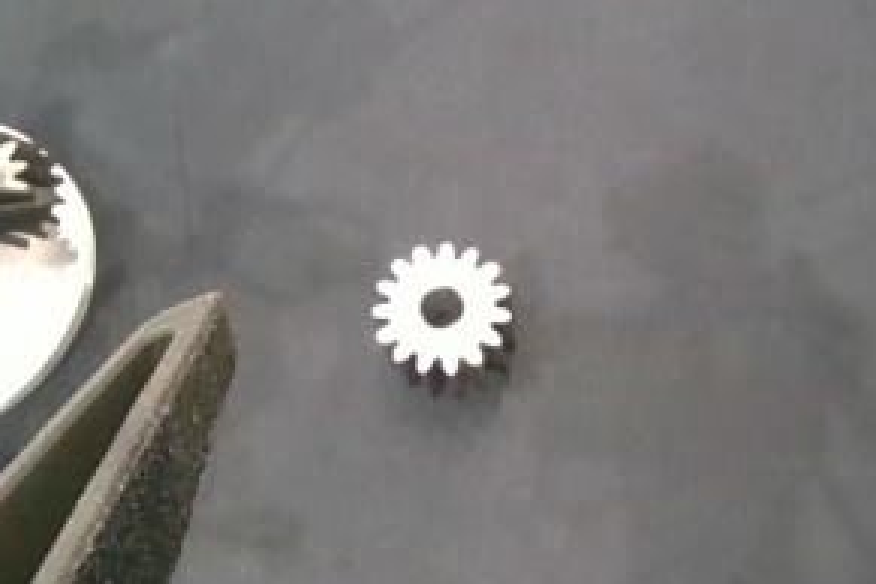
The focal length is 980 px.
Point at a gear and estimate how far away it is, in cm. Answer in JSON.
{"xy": [441, 308], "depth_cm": 36.2}
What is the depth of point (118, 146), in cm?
41.3
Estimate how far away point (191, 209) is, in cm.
40.3
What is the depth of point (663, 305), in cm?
38.0
